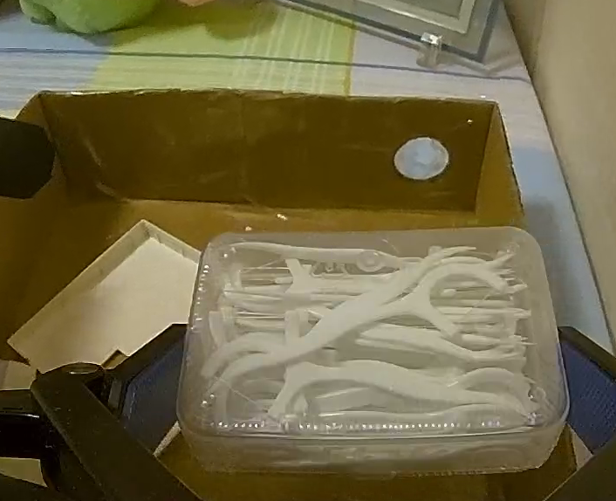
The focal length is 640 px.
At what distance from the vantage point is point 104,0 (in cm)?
40.9

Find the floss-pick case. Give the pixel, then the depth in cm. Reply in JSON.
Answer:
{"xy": [373, 348], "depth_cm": 12.4}

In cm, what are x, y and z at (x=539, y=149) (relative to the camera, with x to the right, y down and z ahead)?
(13.2, -5.6, 35.5)

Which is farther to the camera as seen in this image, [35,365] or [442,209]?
[442,209]

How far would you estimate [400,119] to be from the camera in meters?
0.28

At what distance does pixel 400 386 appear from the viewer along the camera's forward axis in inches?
4.63

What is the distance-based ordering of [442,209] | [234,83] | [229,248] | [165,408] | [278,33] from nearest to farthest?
[165,408] → [229,248] → [442,209] → [234,83] → [278,33]

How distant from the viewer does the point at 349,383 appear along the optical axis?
118mm

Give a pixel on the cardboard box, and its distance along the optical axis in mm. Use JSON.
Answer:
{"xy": [279, 143], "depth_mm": 292}

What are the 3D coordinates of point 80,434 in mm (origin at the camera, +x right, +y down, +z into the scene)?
(-29, 23, 77)

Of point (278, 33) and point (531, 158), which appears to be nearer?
point (531, 158)

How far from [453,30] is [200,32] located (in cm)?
17.7

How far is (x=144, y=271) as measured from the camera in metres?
0.29

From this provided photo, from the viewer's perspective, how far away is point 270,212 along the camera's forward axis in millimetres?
315

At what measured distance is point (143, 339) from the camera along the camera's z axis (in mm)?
264

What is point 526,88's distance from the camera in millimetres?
392

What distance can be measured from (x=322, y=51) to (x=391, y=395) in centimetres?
34.4

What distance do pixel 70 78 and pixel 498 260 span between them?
14.17 inches

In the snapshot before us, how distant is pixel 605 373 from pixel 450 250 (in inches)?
1.88
